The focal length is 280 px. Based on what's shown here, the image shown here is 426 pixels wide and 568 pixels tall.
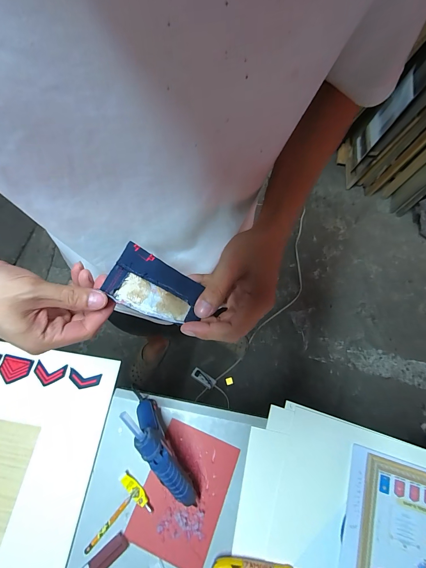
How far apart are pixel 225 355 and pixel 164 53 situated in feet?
3.872

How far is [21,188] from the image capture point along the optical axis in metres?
0.241

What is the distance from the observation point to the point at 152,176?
24.9 centimetres

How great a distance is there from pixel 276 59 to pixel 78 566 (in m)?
0.705

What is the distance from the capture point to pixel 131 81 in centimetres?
17.4

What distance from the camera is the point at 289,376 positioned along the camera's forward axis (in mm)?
1220

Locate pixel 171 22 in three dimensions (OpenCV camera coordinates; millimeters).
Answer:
(-22, -140, 151)

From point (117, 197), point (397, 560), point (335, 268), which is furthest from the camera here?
point (335, 268)

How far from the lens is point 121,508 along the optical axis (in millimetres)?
485

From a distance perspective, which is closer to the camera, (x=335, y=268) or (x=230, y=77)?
(x=230, y=77)

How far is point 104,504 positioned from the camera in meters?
0.486

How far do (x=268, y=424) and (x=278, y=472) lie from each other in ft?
0.259

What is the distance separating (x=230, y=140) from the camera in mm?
229

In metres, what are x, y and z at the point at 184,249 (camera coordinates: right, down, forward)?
(-0.036, -0.044, 0.357)

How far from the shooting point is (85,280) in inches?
11.01

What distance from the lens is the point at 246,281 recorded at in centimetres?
26.5

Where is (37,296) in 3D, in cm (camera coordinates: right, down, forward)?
(-14.9, 1.1, 23.8)

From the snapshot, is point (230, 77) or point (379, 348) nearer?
point (230, 77)

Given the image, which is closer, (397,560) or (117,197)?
(117,197)

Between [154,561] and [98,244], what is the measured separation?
0.522 meters

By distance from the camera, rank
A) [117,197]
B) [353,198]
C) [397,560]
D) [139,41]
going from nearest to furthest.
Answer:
[139,41]
[117,197]
[397,560]
[353,198]

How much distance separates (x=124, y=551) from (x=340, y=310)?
120.2cm

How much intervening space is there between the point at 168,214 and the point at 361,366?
126.7 cm
